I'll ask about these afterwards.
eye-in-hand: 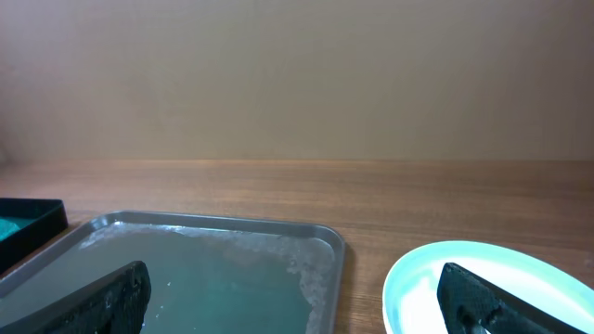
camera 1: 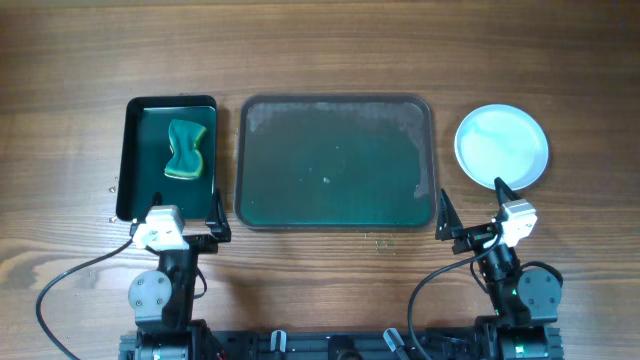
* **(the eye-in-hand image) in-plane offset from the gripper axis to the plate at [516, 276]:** Right by 223 mm, down by 155 mm.
